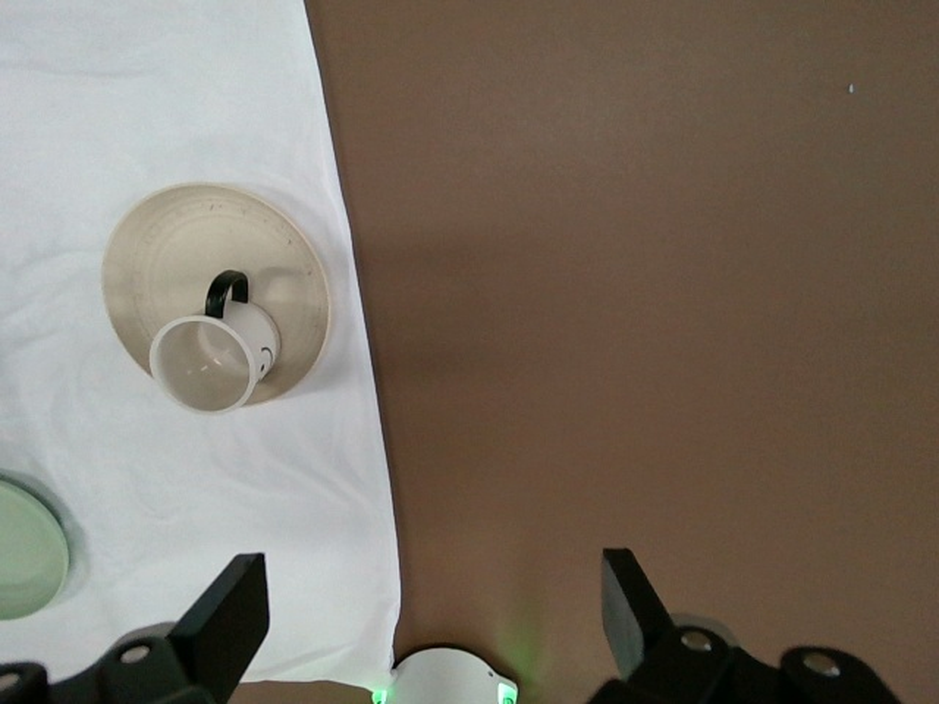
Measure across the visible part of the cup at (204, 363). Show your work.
True span: about 11.7 cm
Edges: (170, 396), (262, 310)
Apparent span = sqrt((262 - 170)^2 + (396 - 310)^2) = 126 px
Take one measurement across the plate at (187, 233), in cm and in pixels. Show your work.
True span: about 22.8 cm
Edges: (106, 255), (327, 321)
Apparent span = sqrt((327 - 106)^2 + (321 - 255)^2) = 231 px
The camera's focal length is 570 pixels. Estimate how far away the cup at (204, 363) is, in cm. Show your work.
Distance = focal length * true span / apparent span = 570 * 11.7 / 126 = 52.9 cm
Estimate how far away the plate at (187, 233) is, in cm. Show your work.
Distance = focal length * true span / apparent span = 570 * 22.8 / 231 = 56.3 cm
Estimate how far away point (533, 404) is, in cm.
61.2
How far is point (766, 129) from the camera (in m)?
0.521
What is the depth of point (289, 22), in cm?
50.5
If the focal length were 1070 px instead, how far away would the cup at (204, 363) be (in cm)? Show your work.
Distance = focal length * true span / apparent span = 1070 * 11.7 / 126 = 99.4 cm
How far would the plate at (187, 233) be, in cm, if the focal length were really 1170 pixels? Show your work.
Distance = focal length * true span / apparent span = 1170 * 22.8 / 231 = 115.5 cm
